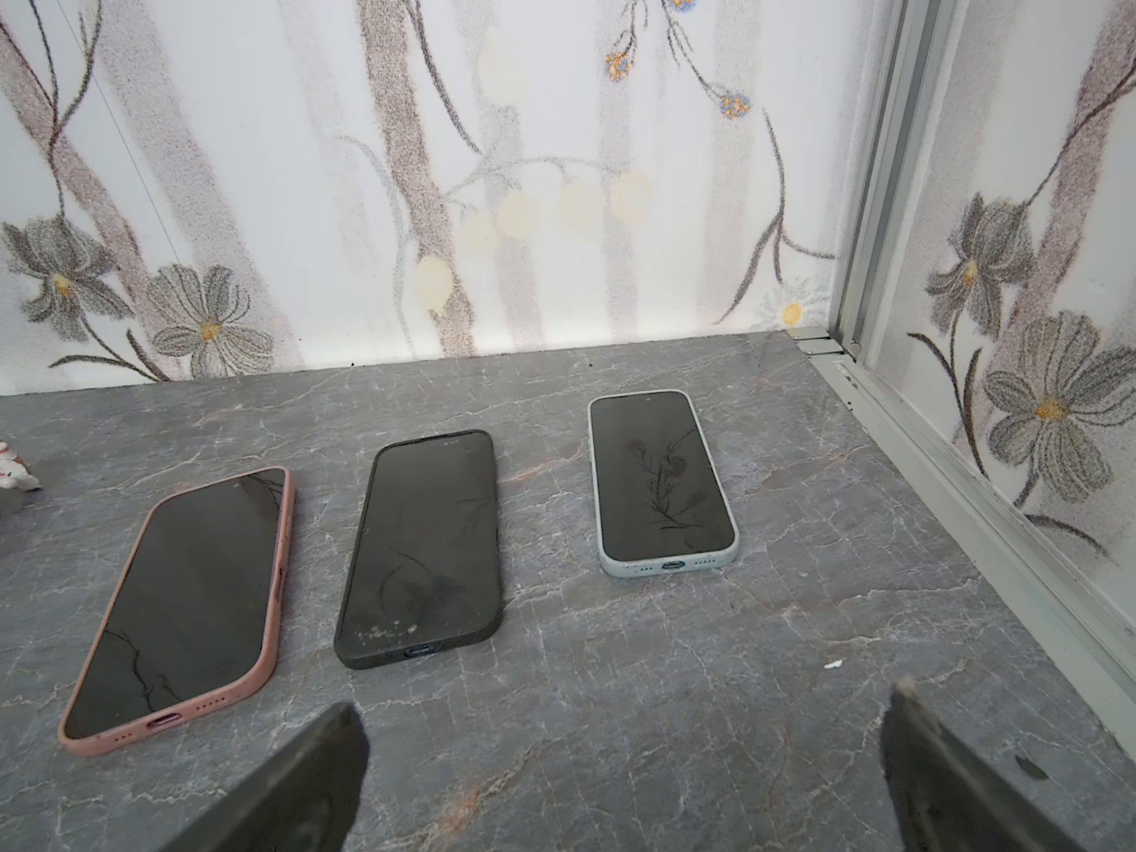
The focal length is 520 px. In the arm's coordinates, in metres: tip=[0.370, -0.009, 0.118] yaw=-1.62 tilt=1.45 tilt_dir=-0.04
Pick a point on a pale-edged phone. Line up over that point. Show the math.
Pale-edged phone: pixel (663, 481)
Spot straight below the gripper: below the image
Offset right in the image ≈ 0.024 m
Offset up in the image ≈ 0.189 m
Image right, in the arm's axes = (cos(yaw), sin(yaw)) = (cos(-1.62), sin(-1.62)) = (-0.049, -0.999)
Image up, in the arm's axes = (-sin(yaw), cos(yaw)) = (0.999, -0.049)
Move = offset right · image right + offset up · image up = 0.024 · (-0.049, -0.999) + 0.189 · (0.999, -0.049) = (0.188, -0.033) m
Goal = tip + move = (0.370, -0.009) + (0.188, -0.033) = (0.558, -0.042) m
Distance to move = √(0.188² + (-0.033)²) = 0.191 m
Lined up before the move (within 0.02 m)? 0.191 ≥ 0.02, so no
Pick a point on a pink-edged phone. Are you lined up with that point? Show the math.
Pink-edged phone: pixel (182, 602)
Spot straight below the gripper: below the image
Offset right in the image ≈ -0.217 m
Offset up in the image ≈ 0.119 m
Image right, in the arm's axes = (cos(yaw), sin(yaw)) = (cos(-1.62), sin(-1.62)) = (-0.049, -0.999)
Image up, in the arm's axes = (-sin(yaw), cos(yaw)) = (0.999, -0.049)
Move = offset right · image right + offset up · image up = -0.217 · (-0.049, -0.999) + 0.119 · (0.999, -0.049) = (0.130, 0.211) m
Goal = tip + move = (0.370, -0.009) + (0.130, 0.211) = (0.500, 0.202) m
Distance to move = √(0.130² + 0.211²) = 0.248 m
Lined up (within 0.02 m)? 0.248 ≥ 0.02, so no
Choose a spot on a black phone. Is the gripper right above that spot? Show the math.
Black phone: pixel (424, 545)
Spot straight below the gripper: below the image
Offset right in the image ≈ -0.107 m
Offset up in the image ≈ 0.149 m
Image right, in the arm's axes = (cos(yaw), sin(yaw)) = (cos(-1.62), sin(-1.62)) = (-0.049, -0.999)
Image up, in the arm's axes = (-sin(yaw), cos(yaw)) = (0.999, -0.049)
Move = offset right · image right + offset up · image up = -0.107 · (-0.049, -0.999) + 0.149 · (0.999, -0.049) = (0.154, 0.100) m
Goal = tip + move = (0.370, -0.009) + (0.154, 0.100) = (0.524, 0.091) m
Distance to move = √(0.154² + 0.100²) = 0.184 m
Lined up (within 0.02 m)? 0.184 ≥ 0.02, so no
